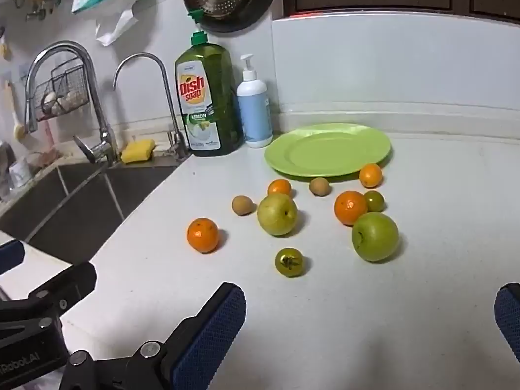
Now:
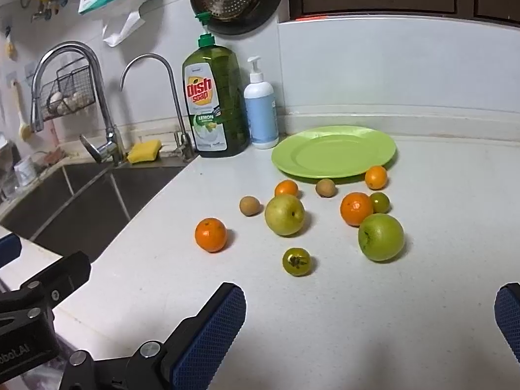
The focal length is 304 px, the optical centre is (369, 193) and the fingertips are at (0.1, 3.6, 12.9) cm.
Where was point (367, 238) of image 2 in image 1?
[361, 238]
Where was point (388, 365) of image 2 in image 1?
[381, 369]
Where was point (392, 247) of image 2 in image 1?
[387, 247]
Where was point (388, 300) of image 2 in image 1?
[381, 301]
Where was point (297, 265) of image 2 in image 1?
[289, 266]
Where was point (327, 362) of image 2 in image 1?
[318, 366]
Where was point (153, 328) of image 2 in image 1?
[145, 329]
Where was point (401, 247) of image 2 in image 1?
[395, 246]
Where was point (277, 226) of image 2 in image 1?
[270, 226]
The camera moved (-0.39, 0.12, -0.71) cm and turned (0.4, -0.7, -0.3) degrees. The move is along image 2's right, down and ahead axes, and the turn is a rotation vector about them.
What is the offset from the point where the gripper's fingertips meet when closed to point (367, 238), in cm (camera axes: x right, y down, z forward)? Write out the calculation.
In image 1: (361, 238)
Lens distortion: small
Corrected for the turn = (361, 238) rotated by (-0.4, 0.7, 0.3) degrees = (364, 240)
Shift in x = 364 - 367 = -3 px, too small to triangulate
Depth ≈ 30.9 cm
Right of the camera = (x - centre x) × depth / focal length = (367 - 369) × 30.9 / 304 = -0.2 cm
Down from the camera = (y - centre y) × depth / focal length = (238 - 193) × 30.9 / 304 = 4.6 cm
From the fingertips = (right, down, depth) - fingertips = (-0.2, 4.6, 30.9) - (0.1, 3.6, 12.9) = (-0.3, 1.0, 18.0) cm
Between the fingers? no
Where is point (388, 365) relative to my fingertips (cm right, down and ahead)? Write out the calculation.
In image 1: (381, 369)
Lens distortion: too large to triangulate
Depth ≈ 21.9 cm
Right of the camera ≈ 1.5 cm
Down from the camera ≈ 14.0 cm
From the fingertips = (right, down, depth) - fingertips = (1.5, 14.0, 21.9) - (0.1, 3.6, 12.9) = (1.4, 10.4, 9.0) cm
Between the fingers? no
